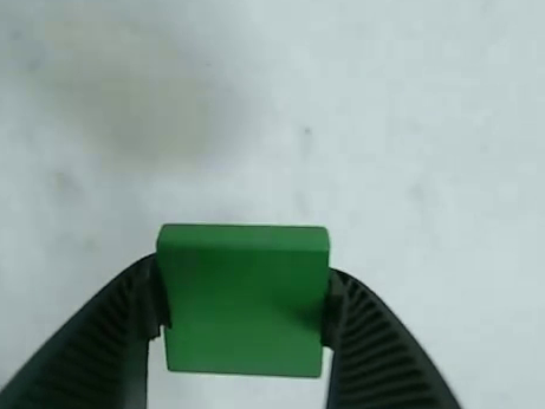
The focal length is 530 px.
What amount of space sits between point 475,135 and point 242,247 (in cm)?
7.4

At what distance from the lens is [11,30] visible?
14.5 cm

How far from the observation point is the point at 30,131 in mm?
163

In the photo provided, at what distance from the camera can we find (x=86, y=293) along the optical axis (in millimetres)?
202

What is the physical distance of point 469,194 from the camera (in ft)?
0.522

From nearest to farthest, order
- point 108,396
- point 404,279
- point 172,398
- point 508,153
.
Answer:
point 108,396, point 508,153, point 404,279, point 172,398

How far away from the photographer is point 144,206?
0.175 m

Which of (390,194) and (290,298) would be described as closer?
(290,298)

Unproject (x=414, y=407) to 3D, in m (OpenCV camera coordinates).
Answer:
(0.022, 0.031, 0.083)

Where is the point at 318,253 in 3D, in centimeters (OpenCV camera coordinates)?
(1.0, 1.1, 11.9)

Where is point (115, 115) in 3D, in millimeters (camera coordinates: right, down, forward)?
(-47, -27, 157)

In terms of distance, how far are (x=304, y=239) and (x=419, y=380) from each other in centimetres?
4.1

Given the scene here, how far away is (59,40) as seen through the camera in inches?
5.72

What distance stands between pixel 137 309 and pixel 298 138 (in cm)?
7.1

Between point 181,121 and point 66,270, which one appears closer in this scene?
point 181,121

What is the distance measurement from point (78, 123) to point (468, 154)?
0.115 m

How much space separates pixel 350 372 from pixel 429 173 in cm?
8.2

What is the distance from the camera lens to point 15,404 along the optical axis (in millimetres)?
79

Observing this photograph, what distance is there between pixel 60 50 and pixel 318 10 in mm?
72

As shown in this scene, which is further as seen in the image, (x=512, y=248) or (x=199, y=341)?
(x=512, y=248)

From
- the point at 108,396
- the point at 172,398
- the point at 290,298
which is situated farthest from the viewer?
the point at 172,398

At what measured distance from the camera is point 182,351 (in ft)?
0.441

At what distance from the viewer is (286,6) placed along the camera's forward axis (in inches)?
5.27
